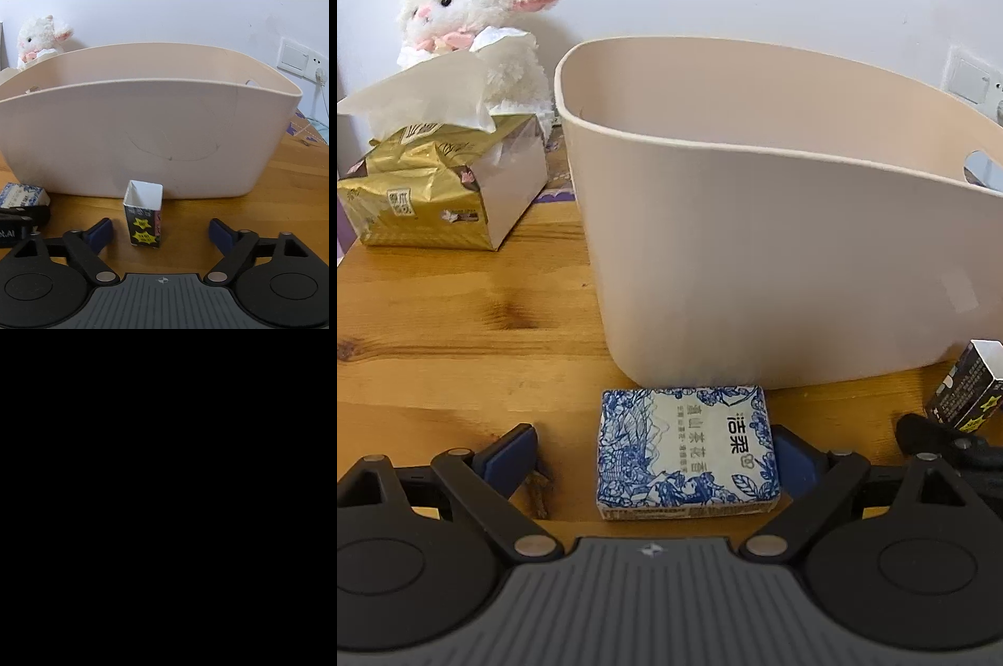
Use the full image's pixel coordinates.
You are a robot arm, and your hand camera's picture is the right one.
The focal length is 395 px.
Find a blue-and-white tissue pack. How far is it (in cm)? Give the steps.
Pixel: (687, 454)
Endpoints: (597, 456), (773, 449)
Size in pixels = √((773 - 597)² + (456 - 449)²) = 176 px
Physical size ≈ 6.0 cm
Distance from the camera = focal length · physical size / size in pixels = 395 · 6.0 / 176 = 13.5 cm
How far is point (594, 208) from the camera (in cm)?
9.8
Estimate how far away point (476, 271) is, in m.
0.225
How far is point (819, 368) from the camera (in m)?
0.152
